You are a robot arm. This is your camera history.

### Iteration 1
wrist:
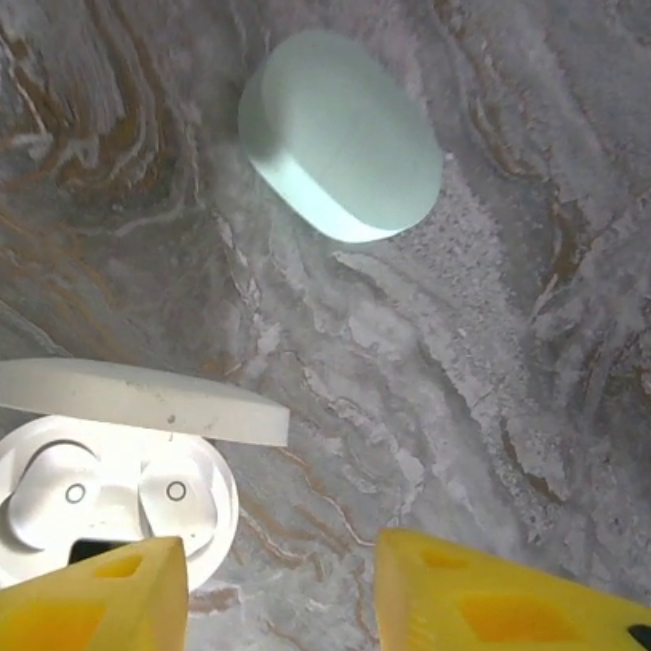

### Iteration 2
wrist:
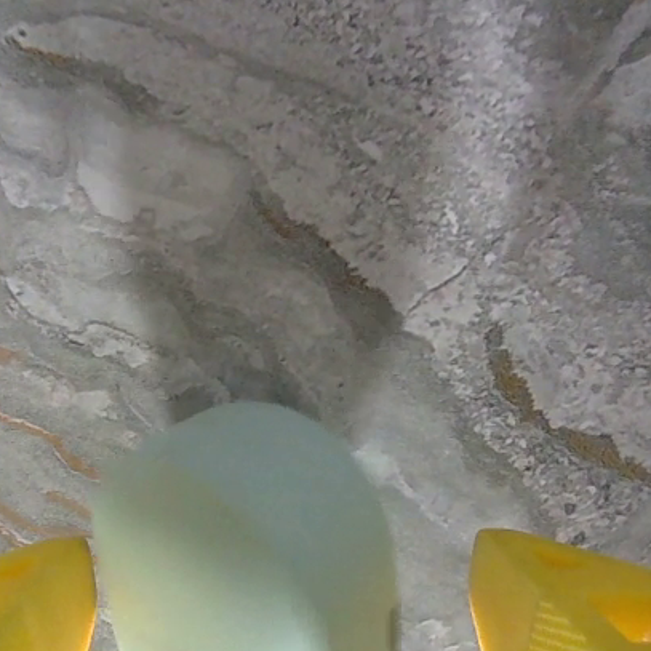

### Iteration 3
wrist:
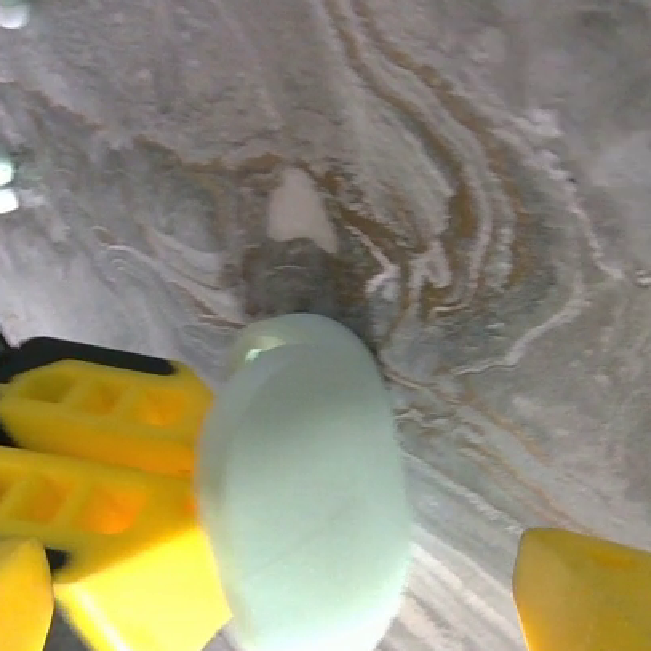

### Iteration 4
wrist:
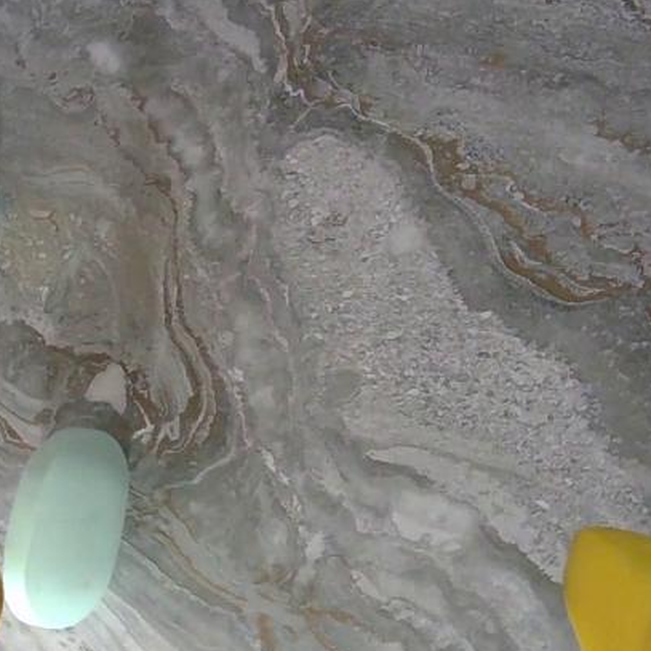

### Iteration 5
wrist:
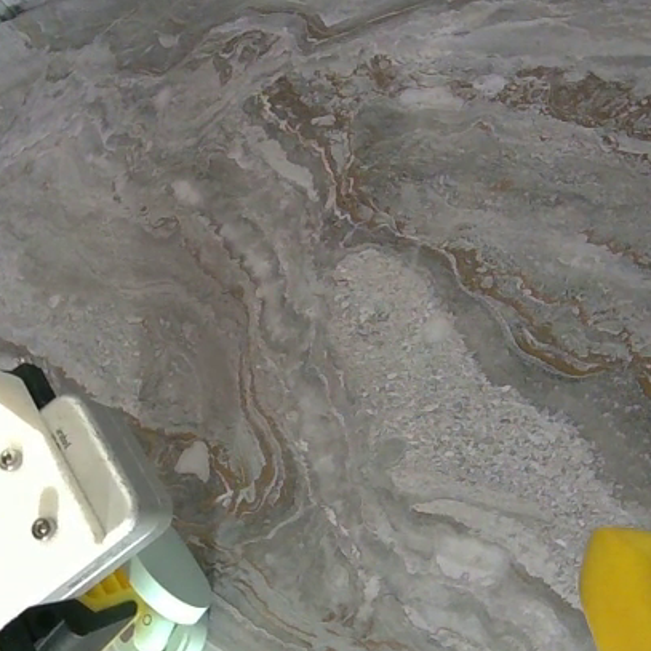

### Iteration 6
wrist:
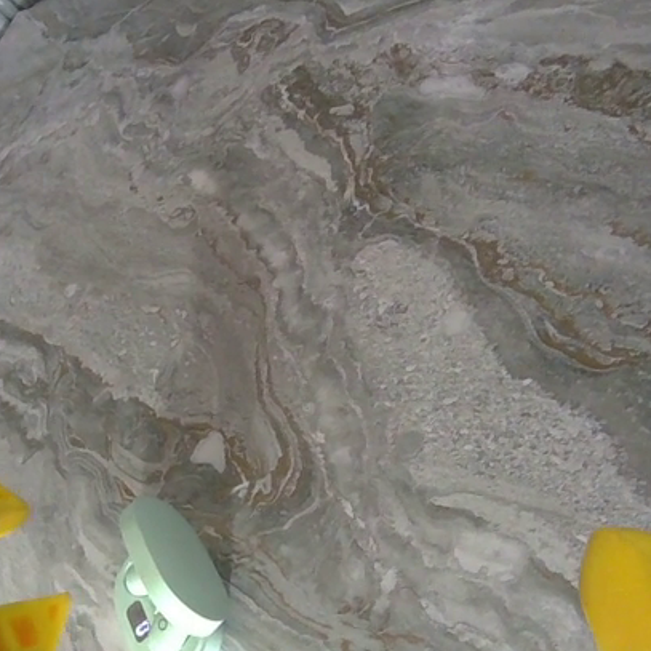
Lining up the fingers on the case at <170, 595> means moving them 0.038 meters to the left and 0.110 meters down.
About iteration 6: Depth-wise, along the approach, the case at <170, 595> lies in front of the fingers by 0.091 meters.
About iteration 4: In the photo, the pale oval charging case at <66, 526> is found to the left of the gripper.
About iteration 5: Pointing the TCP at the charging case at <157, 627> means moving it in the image down.
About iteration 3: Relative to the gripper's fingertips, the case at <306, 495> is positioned 0.004 meters to the right, 0.002 meters up and 0.013 meters forward.
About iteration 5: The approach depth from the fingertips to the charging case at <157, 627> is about 0.099 meters.
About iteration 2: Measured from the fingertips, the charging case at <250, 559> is 0.013 meters away.
